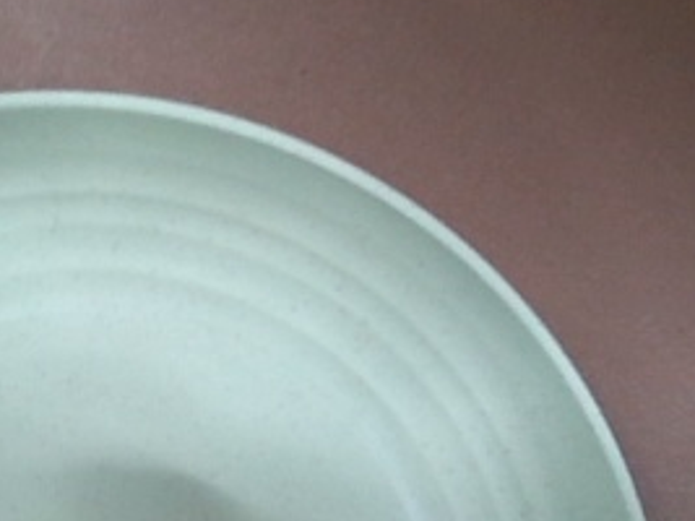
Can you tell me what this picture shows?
It shows part of a pale green round dish with concentric ridges, resting on a plain brownish surface.
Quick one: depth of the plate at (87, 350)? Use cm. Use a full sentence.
The distance from the camera to the plate at (87, 350) comes out to 20.0cm.
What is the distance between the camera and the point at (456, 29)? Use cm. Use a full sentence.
The point at (456, 29) has a depth from the camera of 21.2cm.
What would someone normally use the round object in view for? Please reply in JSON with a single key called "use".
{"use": "holding or serving food"}
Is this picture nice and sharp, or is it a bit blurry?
It is a bit blurry, with soft edges and little fine detail.
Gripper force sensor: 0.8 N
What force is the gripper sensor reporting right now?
0.8 N
